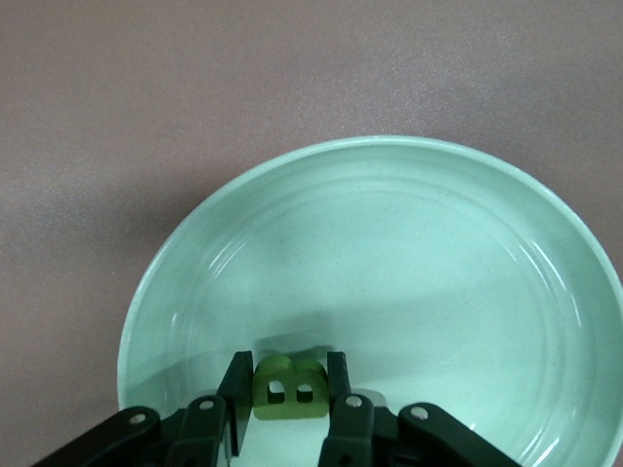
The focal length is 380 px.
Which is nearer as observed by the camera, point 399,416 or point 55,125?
point 399,416

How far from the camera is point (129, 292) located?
6.37 inches

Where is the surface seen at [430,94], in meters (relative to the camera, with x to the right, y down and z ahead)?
(0.046, -0.055, 0.148)

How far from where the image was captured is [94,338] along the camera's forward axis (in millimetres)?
166

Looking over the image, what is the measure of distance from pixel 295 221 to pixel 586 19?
5.34 inches

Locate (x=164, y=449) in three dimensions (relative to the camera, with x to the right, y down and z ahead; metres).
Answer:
(-0.041, 0.059, 0.103)

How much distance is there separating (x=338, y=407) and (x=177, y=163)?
0.109m

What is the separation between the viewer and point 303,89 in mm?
147

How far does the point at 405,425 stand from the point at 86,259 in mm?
141

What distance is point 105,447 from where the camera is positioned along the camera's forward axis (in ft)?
0.316

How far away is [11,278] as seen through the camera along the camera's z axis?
160 millimetres

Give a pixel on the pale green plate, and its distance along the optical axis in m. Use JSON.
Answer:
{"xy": [438, 244], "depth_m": 0.155}

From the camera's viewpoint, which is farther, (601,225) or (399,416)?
(601,225)

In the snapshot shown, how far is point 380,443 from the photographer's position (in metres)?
0.105

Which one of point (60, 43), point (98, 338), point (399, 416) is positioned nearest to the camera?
point (399, 416)

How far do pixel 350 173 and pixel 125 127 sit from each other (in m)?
0.092

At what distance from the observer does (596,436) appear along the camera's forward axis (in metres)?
0.152

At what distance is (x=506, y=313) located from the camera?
0.523ft
